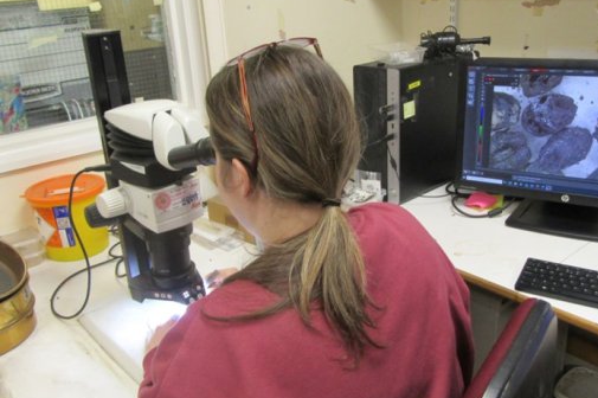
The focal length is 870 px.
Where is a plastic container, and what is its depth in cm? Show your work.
Position in the image: (59, 216)
Opposite edges: (57, 177), (78, 258)
Span in the image = √((78 − 57)² + (258 − 177)²) = 84 px
Physical span ≈ 19.1 cm
Depth = focal length × physical span ÷ span in the image = 870 × 19.1 ÷ 84 = 197.8 cm
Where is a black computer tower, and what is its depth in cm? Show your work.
Position in the image: (407, 124)
Opposite edges: (406, 200), (407, 64)
Span in the image = √((407 − 406)² + (200 − 64)²) = 136 px
Physical span ≈ 34.2 cm
Depth = focal length × physical span ÷ span in the image = 870 × 34.2 ÷ 136 = 218.8 cm
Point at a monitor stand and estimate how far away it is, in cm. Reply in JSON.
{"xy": [565, 220], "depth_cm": 204.5}
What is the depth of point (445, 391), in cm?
132.6
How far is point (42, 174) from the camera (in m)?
2.06
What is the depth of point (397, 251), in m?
1.35
